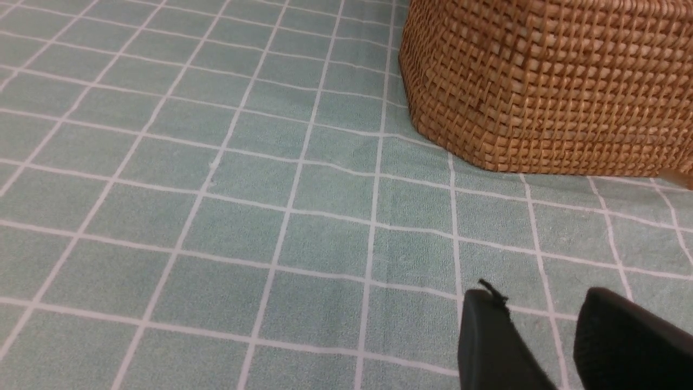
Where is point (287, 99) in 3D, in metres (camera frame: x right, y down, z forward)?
(-0.044, -0.071, 0.344)

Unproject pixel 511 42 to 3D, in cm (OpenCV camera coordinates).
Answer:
(8.7, -8.5, 26.5)

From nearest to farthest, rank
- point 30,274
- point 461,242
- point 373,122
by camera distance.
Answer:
point 30,274, point 461,242, point 373,122

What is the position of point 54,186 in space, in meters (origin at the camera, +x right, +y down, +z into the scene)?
(-0.156, -0.008, 0.260)

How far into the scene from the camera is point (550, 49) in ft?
0.859

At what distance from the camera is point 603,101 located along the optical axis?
0.945 ft

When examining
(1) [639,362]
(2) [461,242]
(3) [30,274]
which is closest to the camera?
(1) [639,362]

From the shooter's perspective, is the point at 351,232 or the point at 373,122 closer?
the point at 351,232

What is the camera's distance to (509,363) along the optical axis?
8.2 centimetres

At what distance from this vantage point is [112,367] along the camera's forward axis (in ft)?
0.658

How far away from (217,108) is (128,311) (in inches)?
6.10

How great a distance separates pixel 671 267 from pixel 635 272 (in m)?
0.026

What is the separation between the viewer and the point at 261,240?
25.6 centimetres

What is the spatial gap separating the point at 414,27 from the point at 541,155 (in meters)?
0.128

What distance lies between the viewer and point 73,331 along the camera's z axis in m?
0.208

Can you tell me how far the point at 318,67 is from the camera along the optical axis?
14.89 inches

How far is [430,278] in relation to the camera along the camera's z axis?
0.836 feet

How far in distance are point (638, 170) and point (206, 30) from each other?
33.7cm

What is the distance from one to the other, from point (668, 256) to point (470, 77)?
0.160 meters

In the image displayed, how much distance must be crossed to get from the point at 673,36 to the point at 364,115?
185mm

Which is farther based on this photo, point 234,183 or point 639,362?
point 234,183

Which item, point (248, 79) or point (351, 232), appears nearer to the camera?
point (351, 232)

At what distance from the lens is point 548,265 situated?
27.4 cm
